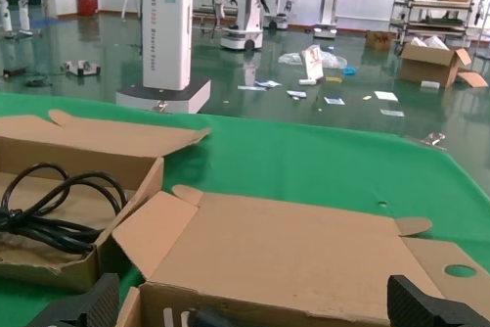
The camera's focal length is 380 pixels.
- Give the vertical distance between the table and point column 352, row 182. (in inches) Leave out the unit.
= 0.0
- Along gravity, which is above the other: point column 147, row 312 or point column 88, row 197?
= point column 147, row 312
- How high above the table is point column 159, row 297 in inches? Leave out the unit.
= 1.9
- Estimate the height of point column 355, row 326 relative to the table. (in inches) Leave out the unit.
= 2.0
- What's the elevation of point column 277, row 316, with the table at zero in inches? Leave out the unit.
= 1.9
